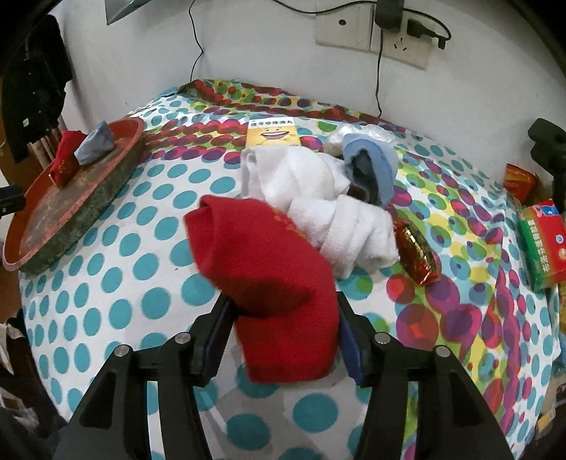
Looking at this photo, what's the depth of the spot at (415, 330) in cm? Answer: 11.2 cm.
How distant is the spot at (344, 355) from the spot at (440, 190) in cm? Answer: 21.1 cm.
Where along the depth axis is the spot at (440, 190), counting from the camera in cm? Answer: 19.2 cm.
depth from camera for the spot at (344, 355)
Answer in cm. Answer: 8.6 cm.
